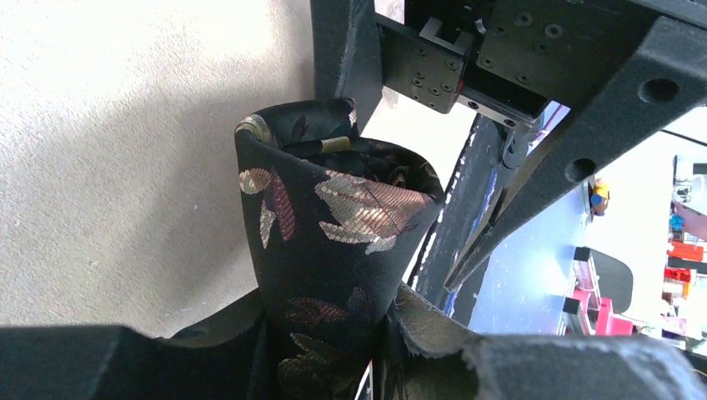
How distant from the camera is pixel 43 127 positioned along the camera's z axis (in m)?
0.11

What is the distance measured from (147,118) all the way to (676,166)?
3811 millimetres

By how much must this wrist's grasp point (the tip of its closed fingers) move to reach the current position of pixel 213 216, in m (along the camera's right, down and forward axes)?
(-0.054, -0.020, 0.004)

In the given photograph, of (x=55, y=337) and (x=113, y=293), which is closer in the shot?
(x=55, y=337)

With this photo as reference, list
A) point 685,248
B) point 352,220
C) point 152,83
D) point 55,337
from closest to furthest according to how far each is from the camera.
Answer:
point 55,337, point 352,220, point 152,83, point 685,248

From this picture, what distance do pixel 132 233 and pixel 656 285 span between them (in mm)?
3310

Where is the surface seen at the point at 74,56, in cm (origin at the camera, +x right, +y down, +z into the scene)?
(-9.1, -4.7, 11.3)

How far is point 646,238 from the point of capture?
2685mm

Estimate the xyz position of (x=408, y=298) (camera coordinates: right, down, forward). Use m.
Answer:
(0.014, 0.026, 0.099)

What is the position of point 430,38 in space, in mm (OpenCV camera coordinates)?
(29, -67, 145)

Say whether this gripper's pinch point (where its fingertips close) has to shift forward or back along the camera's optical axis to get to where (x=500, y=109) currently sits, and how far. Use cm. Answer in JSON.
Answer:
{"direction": "forward", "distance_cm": 2.5}

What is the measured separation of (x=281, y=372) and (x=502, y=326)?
1.341ft

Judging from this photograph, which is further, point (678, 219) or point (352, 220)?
point (678, 219)

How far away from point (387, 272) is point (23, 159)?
0.369ft

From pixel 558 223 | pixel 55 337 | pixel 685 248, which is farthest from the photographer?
pixel 685 248

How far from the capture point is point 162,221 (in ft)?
0.45

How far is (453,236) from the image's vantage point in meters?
0.32

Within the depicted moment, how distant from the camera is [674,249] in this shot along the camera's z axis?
270.5 centimetres

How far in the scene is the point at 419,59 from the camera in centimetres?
15.8

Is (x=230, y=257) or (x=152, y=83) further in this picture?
(x=230, y=257)

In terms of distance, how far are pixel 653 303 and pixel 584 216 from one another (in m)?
2.38

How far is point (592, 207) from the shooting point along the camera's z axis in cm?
79.5

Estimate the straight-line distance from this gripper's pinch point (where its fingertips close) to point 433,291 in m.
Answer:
0.17

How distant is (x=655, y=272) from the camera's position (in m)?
2.57

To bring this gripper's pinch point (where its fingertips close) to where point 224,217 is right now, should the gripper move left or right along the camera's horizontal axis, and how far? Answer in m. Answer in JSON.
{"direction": "left", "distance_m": 0.051}

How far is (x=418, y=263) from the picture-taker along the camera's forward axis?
11.16 inches

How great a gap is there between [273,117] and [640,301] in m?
3.22
